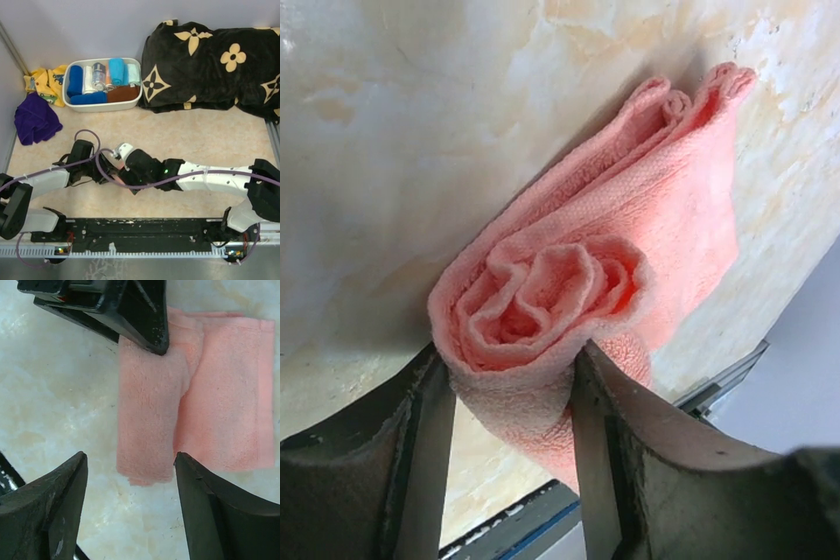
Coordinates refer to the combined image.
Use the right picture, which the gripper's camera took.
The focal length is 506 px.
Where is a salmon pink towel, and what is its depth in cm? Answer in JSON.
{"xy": [569, 281], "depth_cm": 12.9}
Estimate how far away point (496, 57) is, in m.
0.103
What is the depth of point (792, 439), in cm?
76.2
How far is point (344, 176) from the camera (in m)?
0.095
